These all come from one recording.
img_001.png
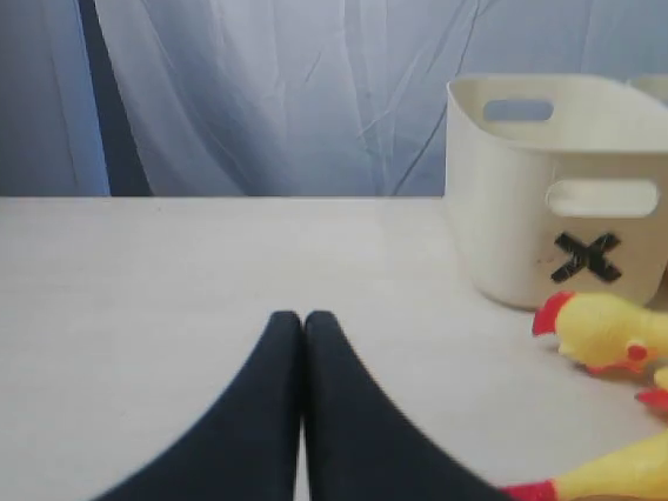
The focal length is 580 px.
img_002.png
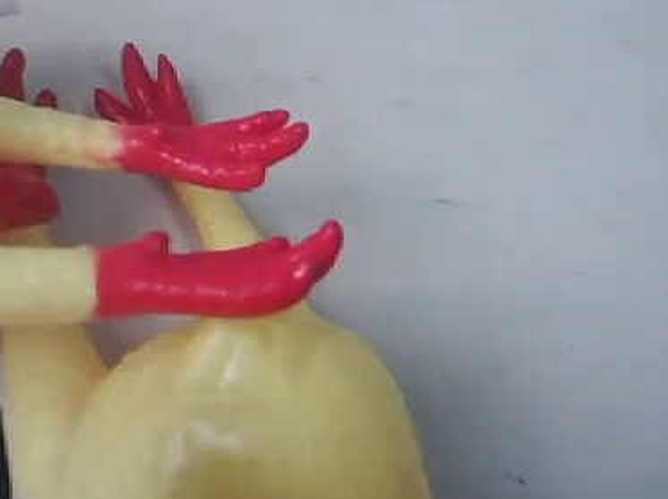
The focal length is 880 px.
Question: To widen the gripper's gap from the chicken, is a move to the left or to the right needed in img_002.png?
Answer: right

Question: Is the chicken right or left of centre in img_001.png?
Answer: right

